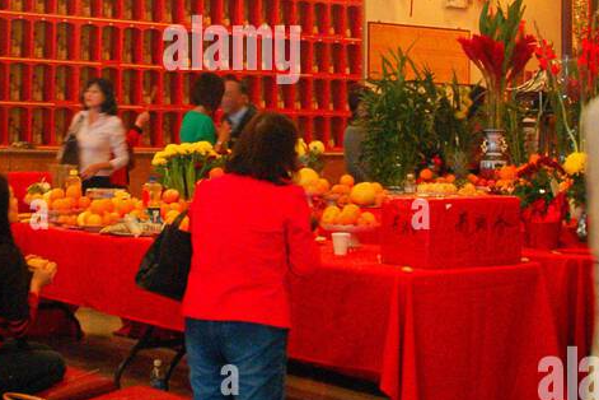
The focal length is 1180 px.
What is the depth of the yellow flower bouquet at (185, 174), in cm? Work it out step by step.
Edges: (209, 144), (164, 191)
Actual size ≈ 30.9 cm
Size in the image = √((209 − 164)² + (191 − 144)²) = 65 px
Distance = focal length × actual size ÷ size in the image = 1180 × 30.9 ÷ 65 = 561.0 cm
